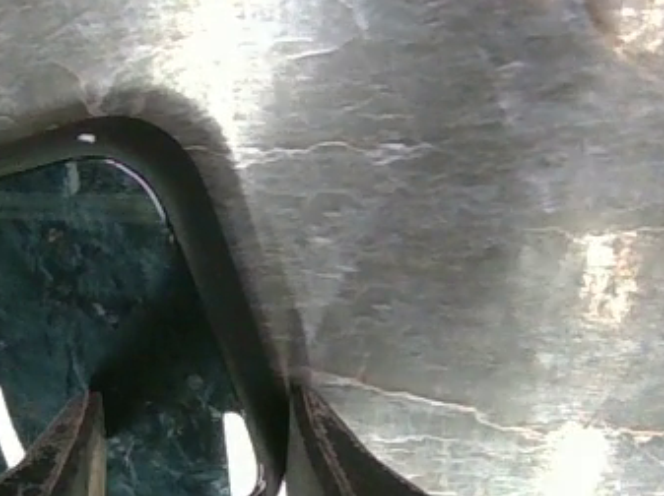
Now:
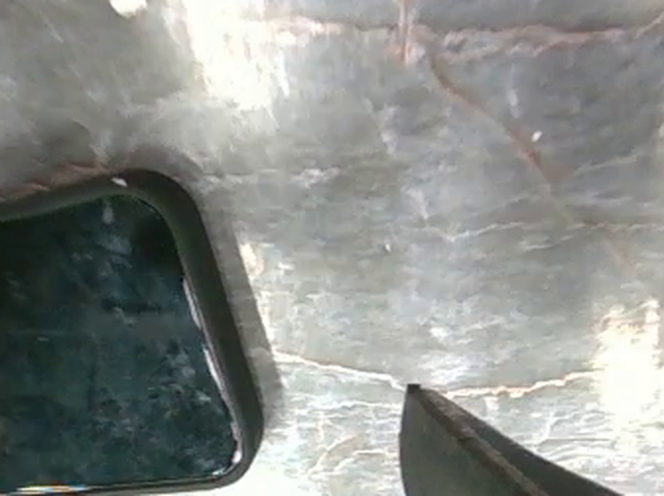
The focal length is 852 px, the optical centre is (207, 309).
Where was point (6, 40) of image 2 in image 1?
out of view
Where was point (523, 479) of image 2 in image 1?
on the gripper
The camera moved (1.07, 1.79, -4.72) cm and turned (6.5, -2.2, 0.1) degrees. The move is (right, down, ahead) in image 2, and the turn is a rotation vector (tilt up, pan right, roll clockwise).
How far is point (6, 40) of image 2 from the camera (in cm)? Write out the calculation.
Match in image 1: out of view, so can't triangulate
Estimated depth ≈ 18.1 cm
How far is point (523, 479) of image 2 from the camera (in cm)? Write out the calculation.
Match in image 1: it moves with the camera, so can't triangulate
Estimated depth ≈ 10.0 cm
